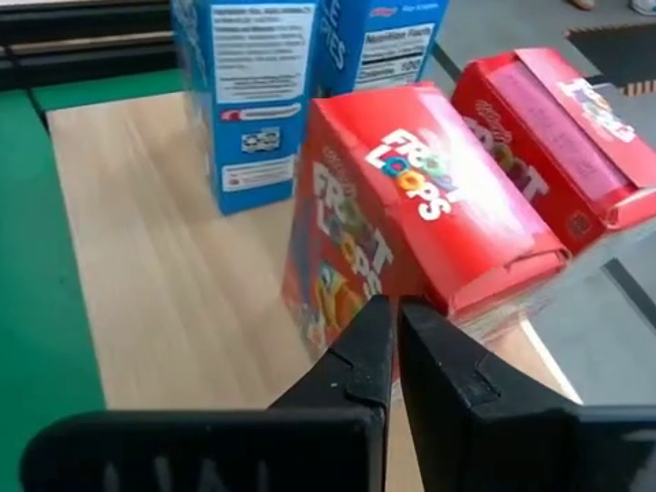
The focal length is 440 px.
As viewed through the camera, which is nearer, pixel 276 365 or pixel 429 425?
pixel 429 425

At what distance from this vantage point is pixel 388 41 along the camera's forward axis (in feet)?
0.619

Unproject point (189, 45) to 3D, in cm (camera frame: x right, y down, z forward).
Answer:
(-5.9, -8.6, 19.4)

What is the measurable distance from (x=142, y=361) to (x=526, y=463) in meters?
0.188

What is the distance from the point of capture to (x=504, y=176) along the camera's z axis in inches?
4.51

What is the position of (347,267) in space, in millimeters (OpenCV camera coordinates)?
(6, 6, 135)

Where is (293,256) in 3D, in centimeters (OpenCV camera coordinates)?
(-1.4, 0.4, 18.3)

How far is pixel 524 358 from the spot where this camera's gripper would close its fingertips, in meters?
0.145

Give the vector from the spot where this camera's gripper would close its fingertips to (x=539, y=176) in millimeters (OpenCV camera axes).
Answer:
(46, -40, 24)

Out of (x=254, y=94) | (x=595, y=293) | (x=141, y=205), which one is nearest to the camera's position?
(x=254, y=94)

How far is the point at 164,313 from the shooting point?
211mm

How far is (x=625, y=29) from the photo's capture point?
2259 mm

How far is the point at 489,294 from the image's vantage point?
97 mm

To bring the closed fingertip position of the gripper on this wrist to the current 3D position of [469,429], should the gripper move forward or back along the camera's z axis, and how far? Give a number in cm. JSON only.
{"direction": "back", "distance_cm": 5.1}

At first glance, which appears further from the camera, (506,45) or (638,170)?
(506,45)

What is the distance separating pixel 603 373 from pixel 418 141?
1.343 meters

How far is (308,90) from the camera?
19.0cm

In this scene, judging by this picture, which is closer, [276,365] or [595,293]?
[276,365]

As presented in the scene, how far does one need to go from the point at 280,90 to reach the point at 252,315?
0.103 metres

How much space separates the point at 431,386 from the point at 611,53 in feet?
8.680

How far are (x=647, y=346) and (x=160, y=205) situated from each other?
4.802ft

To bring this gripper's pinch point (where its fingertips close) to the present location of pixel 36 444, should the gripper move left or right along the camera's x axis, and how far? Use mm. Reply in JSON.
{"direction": "left", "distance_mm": 42}

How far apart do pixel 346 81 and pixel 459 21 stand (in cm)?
218.2

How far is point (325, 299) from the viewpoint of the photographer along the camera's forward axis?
163 mm

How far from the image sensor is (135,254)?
0.225m

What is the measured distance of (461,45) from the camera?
1.933m

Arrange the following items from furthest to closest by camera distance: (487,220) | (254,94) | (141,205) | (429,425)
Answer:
(141,205) → (254,94) → (487,220) → (429,425)
